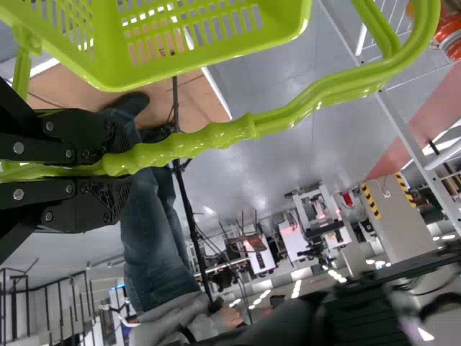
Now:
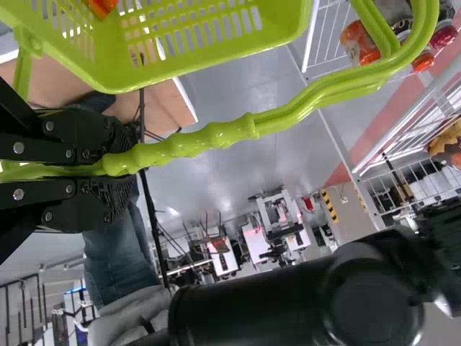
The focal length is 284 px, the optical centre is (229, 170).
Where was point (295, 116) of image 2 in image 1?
moved
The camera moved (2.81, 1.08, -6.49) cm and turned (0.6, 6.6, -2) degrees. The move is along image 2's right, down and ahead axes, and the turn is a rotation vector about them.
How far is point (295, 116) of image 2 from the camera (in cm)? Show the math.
In image 1: it moved, so can't triangulate
Estimated depth ≈ 19.0 cm
